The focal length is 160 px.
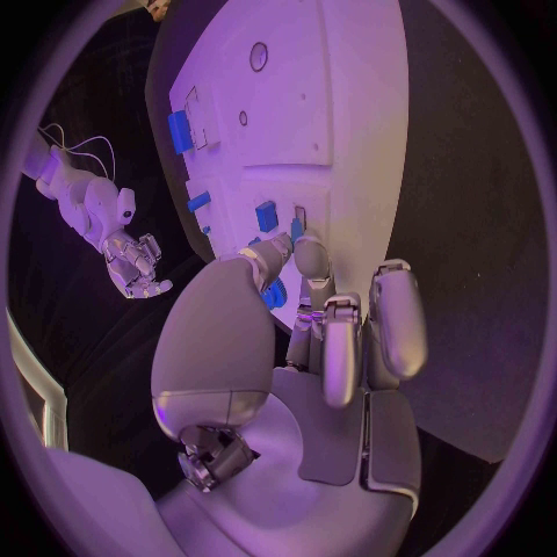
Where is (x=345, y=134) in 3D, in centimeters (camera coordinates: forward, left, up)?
(8.9, -4.5, 8.2)

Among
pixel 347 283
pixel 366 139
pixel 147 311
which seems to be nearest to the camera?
pixel 366 139

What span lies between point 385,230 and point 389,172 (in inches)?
1.43

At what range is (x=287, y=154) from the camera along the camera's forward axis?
0.408 feet

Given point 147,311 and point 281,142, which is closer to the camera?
point 281,142

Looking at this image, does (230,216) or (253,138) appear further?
(230,216)

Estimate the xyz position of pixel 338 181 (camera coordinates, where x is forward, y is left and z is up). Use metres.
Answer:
(0.112, -0.045, 0.062)

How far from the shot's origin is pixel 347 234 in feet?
0.428

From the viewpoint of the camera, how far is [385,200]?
0.096m

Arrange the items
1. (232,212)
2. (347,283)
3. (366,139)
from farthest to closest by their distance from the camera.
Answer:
(232,212)
(347,283)
(366,139)

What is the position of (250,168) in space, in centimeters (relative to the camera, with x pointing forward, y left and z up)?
(16.7, 3.6, 10.4)

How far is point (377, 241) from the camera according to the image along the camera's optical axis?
115mm

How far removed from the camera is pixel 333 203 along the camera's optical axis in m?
0.126

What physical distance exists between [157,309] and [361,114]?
49.24 inches

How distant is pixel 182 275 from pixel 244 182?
40.99 inches

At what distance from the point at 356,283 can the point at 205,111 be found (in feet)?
0.781

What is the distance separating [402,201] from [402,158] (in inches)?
0.98

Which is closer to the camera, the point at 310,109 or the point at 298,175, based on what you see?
the point at 310,109

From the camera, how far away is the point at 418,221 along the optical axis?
8.5 cm

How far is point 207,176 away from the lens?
0.763 ft

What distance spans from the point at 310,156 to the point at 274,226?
0.075m

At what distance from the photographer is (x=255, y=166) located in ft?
0.525

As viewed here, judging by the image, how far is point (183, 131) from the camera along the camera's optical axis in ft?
0.578
